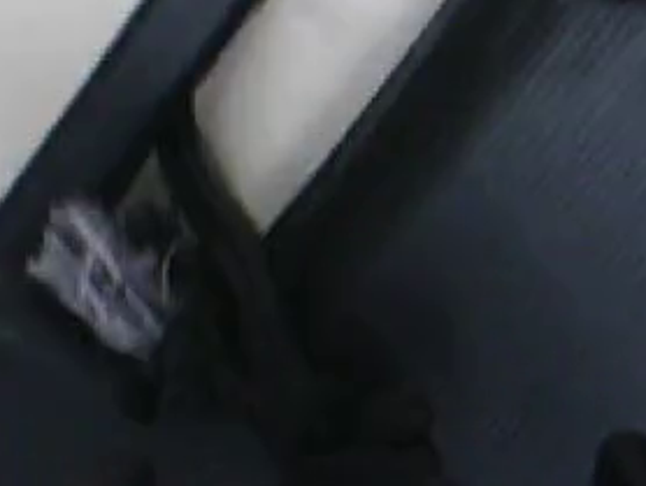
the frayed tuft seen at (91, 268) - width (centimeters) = 1.3
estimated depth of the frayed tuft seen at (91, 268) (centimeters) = 15.9
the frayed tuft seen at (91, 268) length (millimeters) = 22
